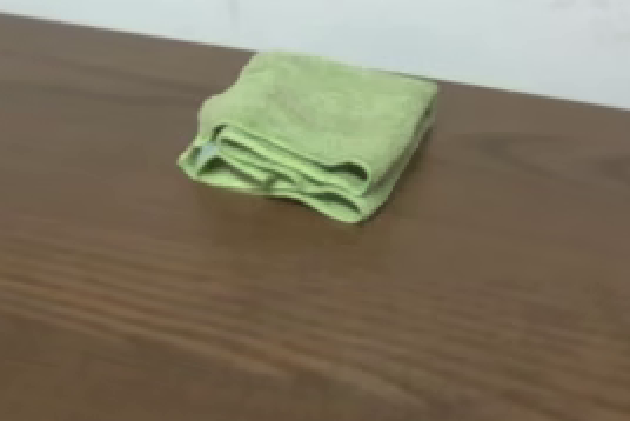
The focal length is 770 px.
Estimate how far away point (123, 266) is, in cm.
39.1
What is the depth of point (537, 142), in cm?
54.0
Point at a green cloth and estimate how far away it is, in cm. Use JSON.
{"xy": [318, 123], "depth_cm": 47.0}
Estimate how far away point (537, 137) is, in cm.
54.7
